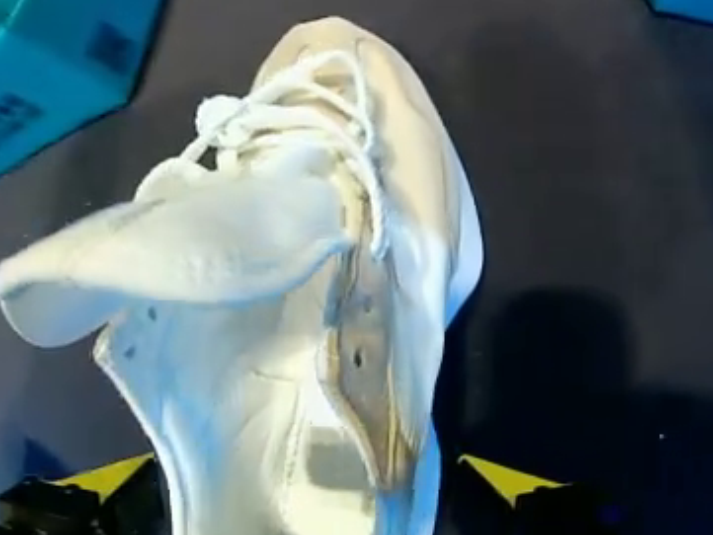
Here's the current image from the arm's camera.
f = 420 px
what is distance between the spot at pixel column 498, row 443 and the spot at pixel column 356, row 83
Report lengths in centimetres.
16.4
How far back from the lens is the spot at pixel column 498, row 443 in centimetres?
17.4
Which is closest to the camera between the spot at pixel column 32, row 263 and the spot at pixel column 482, row 235?
spot at pixel column 32, row 263
How big is the depth gap between the spot at pixel column 105, row 26 and the spot at pixel column 542, row 133 in centimetres?
7.3
For the log: distance between the spot at pixel column 105, row 26 and the spot at pixel column 542, row 133 in centimetres?
34.3
Report the depth value at the spot at pixel column 644, row 338. Report lengths in centimetres.
16.0
Need depth of the spot at pixel column 356, row 83 from the camera. Report lengths in centimetres.
14.2
